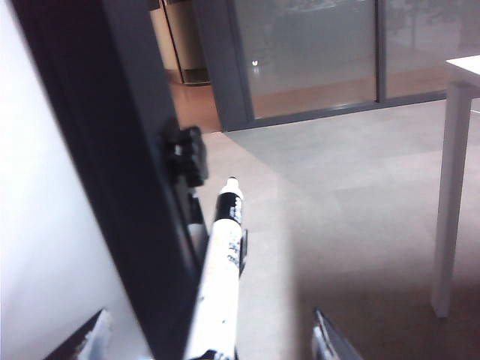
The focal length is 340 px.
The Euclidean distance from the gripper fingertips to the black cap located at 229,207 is 7.6cm.
